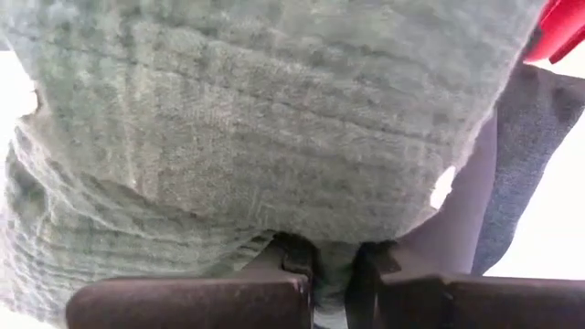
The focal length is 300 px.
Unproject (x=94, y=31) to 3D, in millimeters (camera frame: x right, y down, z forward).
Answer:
(-48, -32, 70)

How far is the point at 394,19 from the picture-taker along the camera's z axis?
65 mm

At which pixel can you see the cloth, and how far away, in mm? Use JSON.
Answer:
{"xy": [273, 137], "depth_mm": 73}

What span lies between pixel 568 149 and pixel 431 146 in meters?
0.251

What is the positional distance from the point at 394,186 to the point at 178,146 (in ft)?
0.184

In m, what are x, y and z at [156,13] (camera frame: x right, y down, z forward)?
(-0.031, -0.034, 0.066)

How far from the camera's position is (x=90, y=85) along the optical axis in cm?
7.5

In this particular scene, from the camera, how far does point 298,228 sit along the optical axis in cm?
7.9

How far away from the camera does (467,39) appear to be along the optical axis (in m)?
0.068

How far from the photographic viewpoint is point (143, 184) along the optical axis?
83 mm

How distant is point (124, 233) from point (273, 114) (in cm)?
6.1

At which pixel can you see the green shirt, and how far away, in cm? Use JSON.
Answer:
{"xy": [331, 249], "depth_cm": 8.0}

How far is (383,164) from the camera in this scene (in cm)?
7.3

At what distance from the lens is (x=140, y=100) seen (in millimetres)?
74

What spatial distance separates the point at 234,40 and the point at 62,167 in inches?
2.48

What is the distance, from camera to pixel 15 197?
9.7 cm
